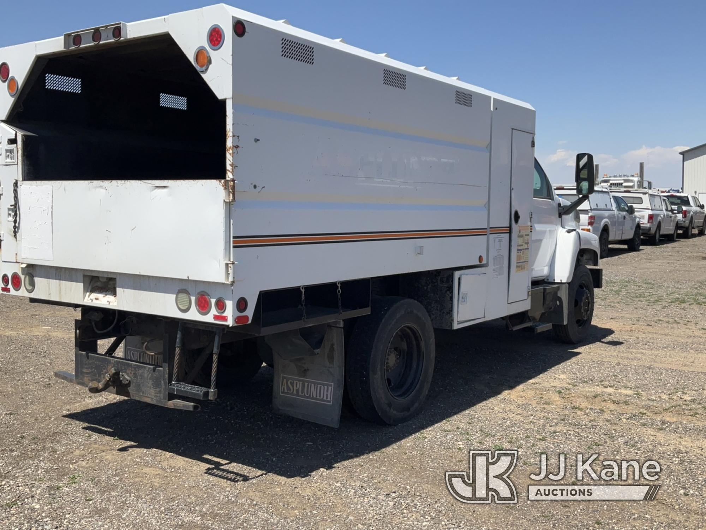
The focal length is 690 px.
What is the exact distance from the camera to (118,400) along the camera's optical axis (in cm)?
625

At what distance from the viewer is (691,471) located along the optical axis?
477cm

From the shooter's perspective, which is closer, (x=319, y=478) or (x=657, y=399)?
(x=319, y=478)

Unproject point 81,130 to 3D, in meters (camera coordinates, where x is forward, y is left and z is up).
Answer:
(5.68, 2.23, 1.11)

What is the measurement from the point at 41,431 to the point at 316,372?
7.31ft

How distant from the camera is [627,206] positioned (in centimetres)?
2200

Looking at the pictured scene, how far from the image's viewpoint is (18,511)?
160 inches

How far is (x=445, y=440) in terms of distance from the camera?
17.5 ft

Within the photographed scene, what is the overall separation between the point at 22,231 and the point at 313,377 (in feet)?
7.97

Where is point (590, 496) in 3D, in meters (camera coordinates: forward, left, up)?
(4.39, -1.51, -1.47)

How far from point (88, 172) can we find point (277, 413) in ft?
8.18

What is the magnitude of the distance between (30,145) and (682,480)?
5.22m

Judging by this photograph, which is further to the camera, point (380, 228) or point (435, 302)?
point (435, 302)

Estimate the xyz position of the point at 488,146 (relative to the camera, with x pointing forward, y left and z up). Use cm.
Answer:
(670, -131, 115)

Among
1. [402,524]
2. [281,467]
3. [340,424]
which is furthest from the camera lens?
[340,424]

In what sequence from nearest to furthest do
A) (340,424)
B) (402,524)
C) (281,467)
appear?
1. (402,524)
2. (281,467)
3. (340,424)

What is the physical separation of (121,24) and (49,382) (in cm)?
380

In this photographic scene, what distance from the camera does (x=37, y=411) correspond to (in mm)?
5906

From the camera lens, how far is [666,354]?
331 inches

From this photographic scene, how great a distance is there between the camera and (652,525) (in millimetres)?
3992

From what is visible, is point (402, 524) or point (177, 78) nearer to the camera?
point (402, 524)

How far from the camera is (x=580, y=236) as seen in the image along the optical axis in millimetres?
8789

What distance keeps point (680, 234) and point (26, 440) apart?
32.1 metres
